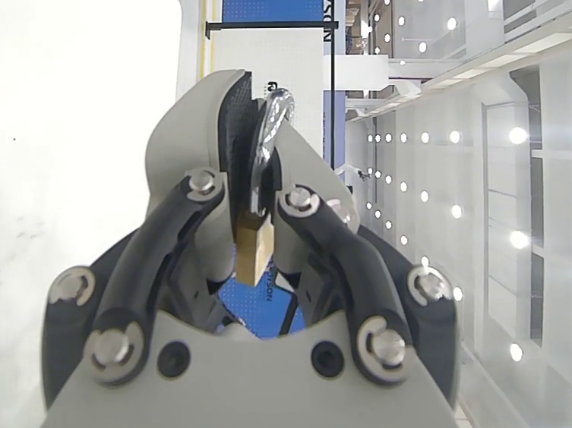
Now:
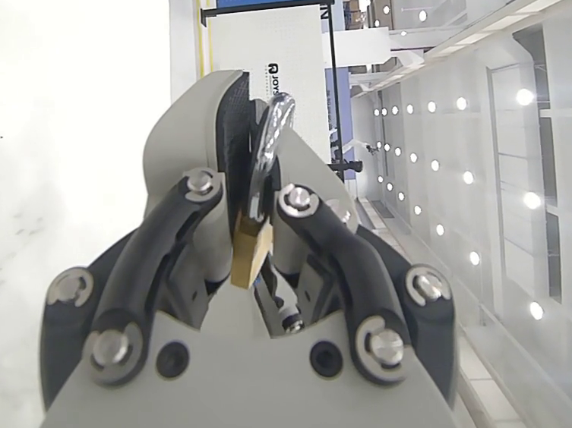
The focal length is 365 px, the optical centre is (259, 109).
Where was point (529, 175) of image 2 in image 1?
[517, 214]
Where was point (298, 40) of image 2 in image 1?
[299, 61]
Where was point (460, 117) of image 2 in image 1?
[453, 150]
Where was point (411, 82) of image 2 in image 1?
[406, 111]
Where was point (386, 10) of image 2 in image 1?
[387, 38]
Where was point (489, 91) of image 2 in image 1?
[483, 127]
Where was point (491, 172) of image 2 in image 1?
[479, 208]
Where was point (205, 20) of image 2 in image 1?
[209, 33]
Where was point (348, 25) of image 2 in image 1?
[348, 50]
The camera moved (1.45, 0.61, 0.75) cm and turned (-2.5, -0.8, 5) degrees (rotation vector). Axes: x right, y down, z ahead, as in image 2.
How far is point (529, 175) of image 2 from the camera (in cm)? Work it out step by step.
Match in image 1: (517, 214)
Lens distortion: too large to triangulate
Depth by eye ~ 514.3 cm
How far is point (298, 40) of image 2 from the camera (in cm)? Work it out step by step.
Match in image 1: (299, 61)
Lens distortion: small
Corrected for the turn = (299, 61) rotated by (2.5, 0.8, -5) degrees = (299, 41)
Parallax in x = 299 - 298 = 1 px, too small to triangulate
Depth by eye ~ 326.4 cm
